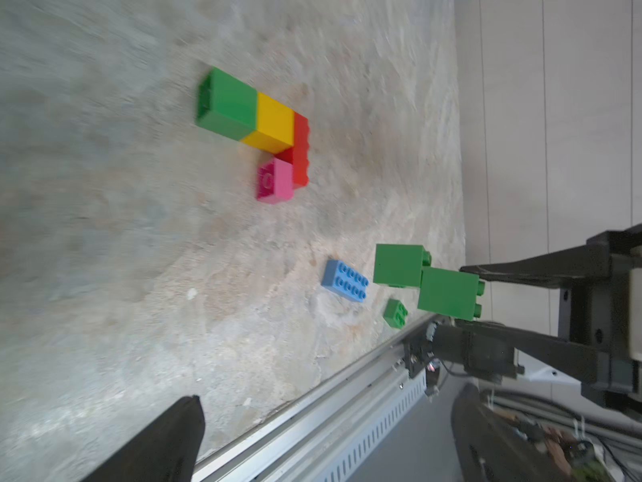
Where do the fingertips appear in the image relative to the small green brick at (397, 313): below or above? below
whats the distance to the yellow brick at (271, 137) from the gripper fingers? 8.2 inches
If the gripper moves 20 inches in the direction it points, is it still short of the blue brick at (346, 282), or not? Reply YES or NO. NO
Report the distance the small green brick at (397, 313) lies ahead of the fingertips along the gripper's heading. 10.2 inches
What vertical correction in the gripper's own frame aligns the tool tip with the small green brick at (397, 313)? down: 6.7 inches
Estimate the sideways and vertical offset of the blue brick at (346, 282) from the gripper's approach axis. right: 0.8 inches, then down: 3.3 inches
